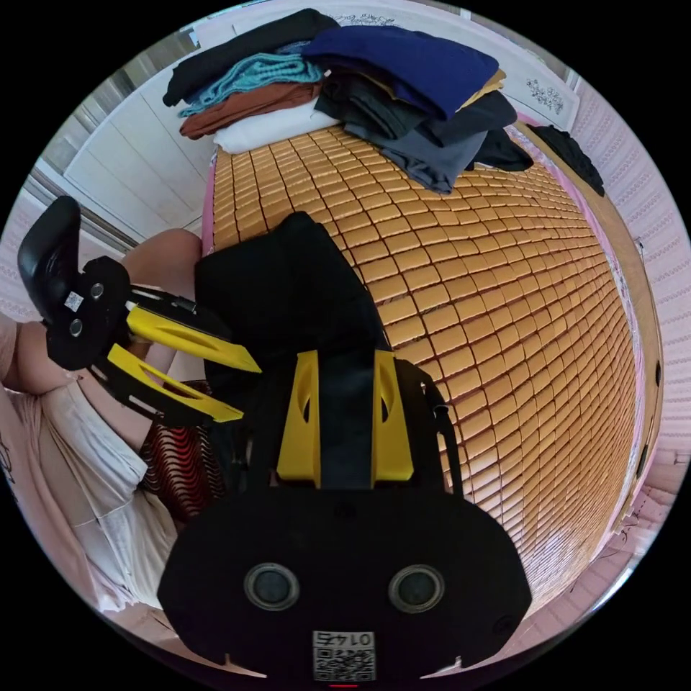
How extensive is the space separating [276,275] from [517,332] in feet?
0.945

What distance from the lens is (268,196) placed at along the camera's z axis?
0.747 feet

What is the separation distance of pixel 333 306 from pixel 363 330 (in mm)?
37

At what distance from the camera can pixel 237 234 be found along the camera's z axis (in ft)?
0.733

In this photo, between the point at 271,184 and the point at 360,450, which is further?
the point at 271,184

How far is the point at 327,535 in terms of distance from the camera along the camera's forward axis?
38 millimetres

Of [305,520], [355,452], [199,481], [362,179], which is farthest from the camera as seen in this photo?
[199,481]

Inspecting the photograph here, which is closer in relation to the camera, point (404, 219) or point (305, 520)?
point (305, 520)

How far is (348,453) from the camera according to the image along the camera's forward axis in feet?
0.569

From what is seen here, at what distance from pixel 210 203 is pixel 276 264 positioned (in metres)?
0.243

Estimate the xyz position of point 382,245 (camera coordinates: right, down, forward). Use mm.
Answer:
(40, -123, 209)

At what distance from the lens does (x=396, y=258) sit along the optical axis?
0.207 meters

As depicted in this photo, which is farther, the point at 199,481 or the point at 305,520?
the point at 199,481

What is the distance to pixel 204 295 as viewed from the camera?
19.2 centimetres

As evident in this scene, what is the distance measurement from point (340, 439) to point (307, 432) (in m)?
0.114

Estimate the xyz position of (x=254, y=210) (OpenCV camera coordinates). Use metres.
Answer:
(-0.131, -0.201, 0.226)

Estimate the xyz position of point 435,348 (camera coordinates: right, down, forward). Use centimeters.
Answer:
(9.0, -0.5, 19.6)

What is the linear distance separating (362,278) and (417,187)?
0.176 metres

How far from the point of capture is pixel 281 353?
186 millimetres

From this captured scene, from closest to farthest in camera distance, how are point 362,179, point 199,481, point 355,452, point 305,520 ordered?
point 305,520 < point 355,452 < point 362,179 < point 199,481

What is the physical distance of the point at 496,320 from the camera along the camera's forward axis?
0.646 ft

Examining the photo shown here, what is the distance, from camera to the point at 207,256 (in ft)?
0.626

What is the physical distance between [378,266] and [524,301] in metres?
0.199
